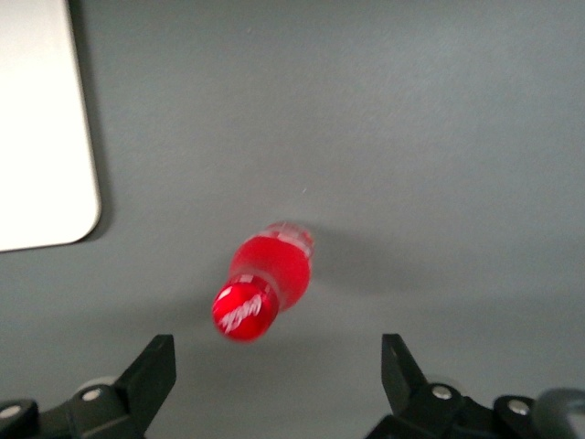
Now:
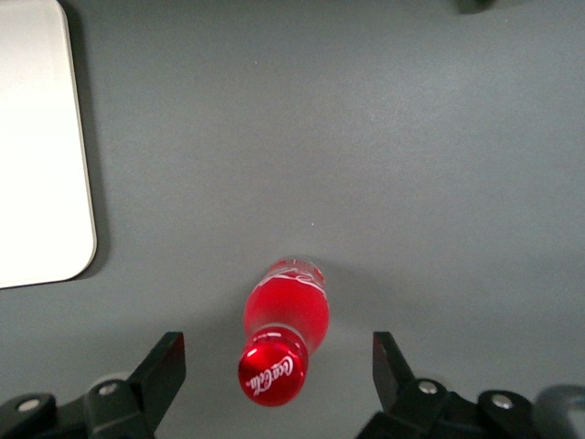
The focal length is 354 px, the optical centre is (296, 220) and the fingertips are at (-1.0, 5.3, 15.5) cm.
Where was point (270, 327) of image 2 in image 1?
[242, 275]
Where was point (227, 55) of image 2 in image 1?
[220, 22]
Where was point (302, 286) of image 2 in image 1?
[282, 244]
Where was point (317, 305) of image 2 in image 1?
[296, 261]
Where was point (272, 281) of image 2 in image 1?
[256, 238]
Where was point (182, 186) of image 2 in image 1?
[179, 153]
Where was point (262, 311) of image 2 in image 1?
[243, 261]
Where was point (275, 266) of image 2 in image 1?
[266, 230]
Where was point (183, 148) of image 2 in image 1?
[179, 116]
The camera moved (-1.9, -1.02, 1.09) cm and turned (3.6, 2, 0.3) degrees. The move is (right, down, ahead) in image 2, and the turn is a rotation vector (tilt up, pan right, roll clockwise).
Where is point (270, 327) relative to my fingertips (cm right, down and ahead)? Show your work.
Match in image 1: (242, 275)
Lens distortion: small
With the camera's turn undone = (242, 275) rotated by (-3.6, -2, -0.3) degrees = (229, 299)
Parallax in x = 229 − 270 = -41 px
Pixels from centre = 229 − 296 = -67 px
Depth = (focal length × move right − pixels from centre × move ahead) / parallax = (354 × (-1.9) − (-67) × 1.09) / (-41) = (-672.6 − (-73.03)) / (-41) = -599.57 / (-41) = 14.6 cm
Right of the camera = (x − centre x) × depth / focal length = (270 − 296) × 14.6 / 354 = -1.1 cm
Down from the camera = (y − centre y) × depth / focal length = (327 − 220) × 14.6 / 354 = 4.4 cm
Offset = (right, down, depth) − fingertips = (-1.1, 4.4, 14.6) − (-1.0, 5.3, 15.5) = (-0.1, -0.9, -0.9) cm
Between the fingers? yes
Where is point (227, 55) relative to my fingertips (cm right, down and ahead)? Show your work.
Match in image 1: (220, 22)
Lens distortion: small
With the camera's turn undone = (220, 22) rotated by (-3.6, -2, -0.3) degrees = (209, 49)
Parallax in x = 209 − 227 = -18 px
Pixels from centre = 209 − 296 = -87 px
Depth = (focal length × move right − pixels from centre × move ahead) / parallax = (354 × (-1.9) − (-87) × 1.09) / (-18) = (-672.6 − (-94.83)) / (-18) = -577.77 / (-18) = 32.1 cm
Right of the camera ≈ -6.4 cm
Down from the camera ≈ -15.1 cm
Offset = (right, down, depth) − fingertips = (-6.4, -15.1, 32.1) − (-1.0, 5.3, 15.5) = (-5.4, -20.4, 16.6) cm
Between the fingers? no
